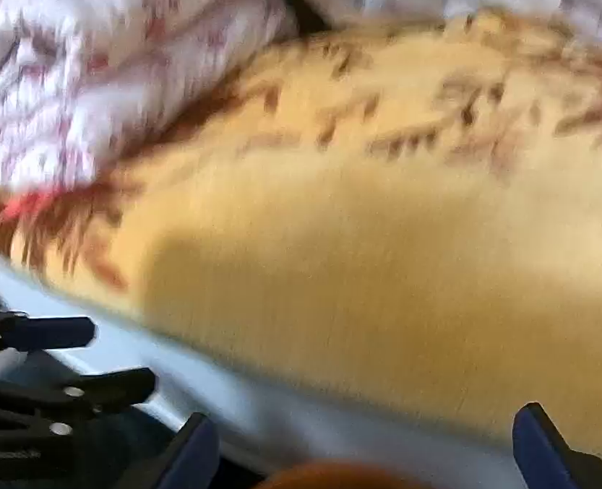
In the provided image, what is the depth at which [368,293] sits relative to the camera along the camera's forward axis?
222 mm

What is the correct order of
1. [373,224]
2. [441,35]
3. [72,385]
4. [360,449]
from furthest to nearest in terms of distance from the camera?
[441,35] → [360,449] → [373,224] → [72,385]

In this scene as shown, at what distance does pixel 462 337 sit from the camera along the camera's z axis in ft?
0.62

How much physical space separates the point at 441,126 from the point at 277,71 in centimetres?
30.7

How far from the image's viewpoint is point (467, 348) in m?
0.19

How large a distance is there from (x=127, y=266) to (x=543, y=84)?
0.45 m

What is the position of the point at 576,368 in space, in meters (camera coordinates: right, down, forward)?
(0.117, 0.051, 0.158)

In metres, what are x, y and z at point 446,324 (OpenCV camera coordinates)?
(0.067, 0.037, 0.195)

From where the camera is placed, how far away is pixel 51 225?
0.41 meters

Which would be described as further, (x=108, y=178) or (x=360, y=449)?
(x=108, y=178)

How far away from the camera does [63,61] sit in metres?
0.46

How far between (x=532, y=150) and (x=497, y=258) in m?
0.18

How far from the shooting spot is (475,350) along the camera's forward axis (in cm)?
18.4

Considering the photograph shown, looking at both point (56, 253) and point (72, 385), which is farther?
point (56, 253)

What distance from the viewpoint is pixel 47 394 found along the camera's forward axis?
0.14m

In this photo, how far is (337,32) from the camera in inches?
29.59

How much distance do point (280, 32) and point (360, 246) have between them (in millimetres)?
649
